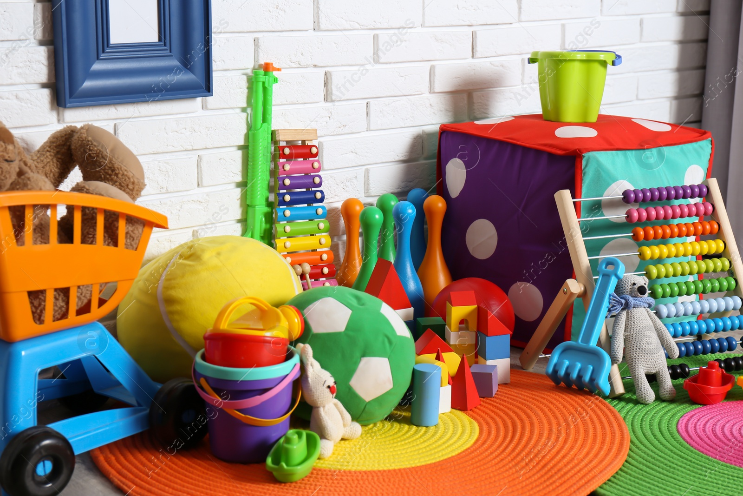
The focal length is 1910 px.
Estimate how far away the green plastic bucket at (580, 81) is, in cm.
355.3
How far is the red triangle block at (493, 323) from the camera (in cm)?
331.6
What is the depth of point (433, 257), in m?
3.560
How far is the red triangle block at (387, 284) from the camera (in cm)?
338.7
